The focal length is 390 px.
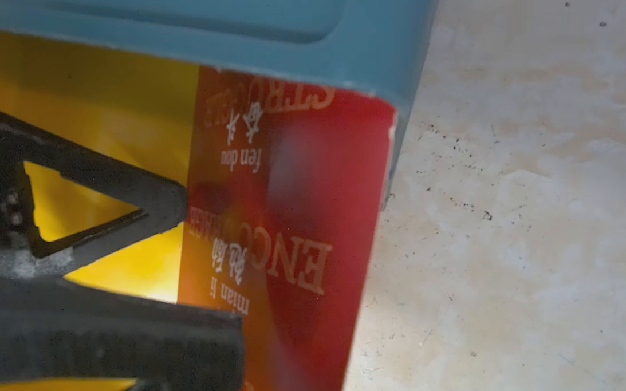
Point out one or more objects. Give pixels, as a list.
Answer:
- postcard [298, 267]

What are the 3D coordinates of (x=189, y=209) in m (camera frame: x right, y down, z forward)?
(-0.050, 0.006, 0.146)

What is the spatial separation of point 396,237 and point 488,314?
71 millimetres

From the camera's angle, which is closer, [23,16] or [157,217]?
[23,16]

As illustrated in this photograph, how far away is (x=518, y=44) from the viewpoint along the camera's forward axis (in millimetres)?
286

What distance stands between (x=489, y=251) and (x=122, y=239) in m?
0.23

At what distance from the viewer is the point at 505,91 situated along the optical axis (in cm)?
28.4

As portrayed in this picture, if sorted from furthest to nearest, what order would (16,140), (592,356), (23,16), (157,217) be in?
(592,356) > (157,217) > (16,140) > (23,16)

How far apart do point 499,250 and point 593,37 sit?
13.4cm

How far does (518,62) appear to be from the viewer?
0.934 feet

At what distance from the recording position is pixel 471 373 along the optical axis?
0.891ft

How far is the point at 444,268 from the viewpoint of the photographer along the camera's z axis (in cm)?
28.0

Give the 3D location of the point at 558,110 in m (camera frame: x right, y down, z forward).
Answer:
(0.148, -0.048, 0.278)

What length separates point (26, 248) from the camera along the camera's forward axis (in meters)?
0.12

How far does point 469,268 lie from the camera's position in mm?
277

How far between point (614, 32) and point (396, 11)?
0.28 meters

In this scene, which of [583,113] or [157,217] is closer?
[157,217]

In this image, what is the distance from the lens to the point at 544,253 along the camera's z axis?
0.27 metres
